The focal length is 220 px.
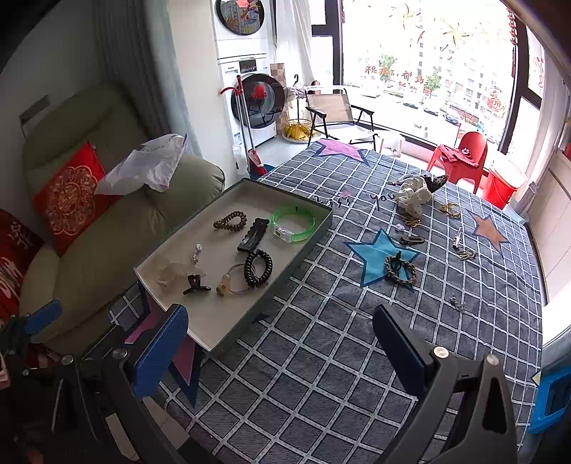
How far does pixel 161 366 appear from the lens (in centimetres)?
7.4

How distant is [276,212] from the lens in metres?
0.39

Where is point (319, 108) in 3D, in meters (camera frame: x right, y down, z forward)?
(0.311, -1.052, 1.453)

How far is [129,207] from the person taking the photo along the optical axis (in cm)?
62.7

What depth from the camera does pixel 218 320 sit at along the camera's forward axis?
0.28m

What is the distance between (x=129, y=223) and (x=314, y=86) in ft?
5.51

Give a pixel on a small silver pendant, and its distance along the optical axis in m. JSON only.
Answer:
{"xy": [197, 249], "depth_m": 0.356}

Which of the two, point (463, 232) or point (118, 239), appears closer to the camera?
point (463, 232)

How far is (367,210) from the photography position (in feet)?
1.33

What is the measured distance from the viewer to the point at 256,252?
35.0 centimetres

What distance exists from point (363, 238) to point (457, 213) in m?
0.29

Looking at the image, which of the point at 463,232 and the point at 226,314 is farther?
the point at 463,232

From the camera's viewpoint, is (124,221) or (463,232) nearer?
(463,232)

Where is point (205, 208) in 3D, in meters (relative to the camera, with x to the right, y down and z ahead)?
(-0.141, -0.067, 0.399)

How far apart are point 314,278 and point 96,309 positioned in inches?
26.57

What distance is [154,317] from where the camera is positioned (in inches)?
11.17

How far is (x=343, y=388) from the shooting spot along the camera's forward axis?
20.8cm

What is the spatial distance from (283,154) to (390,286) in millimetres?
1712
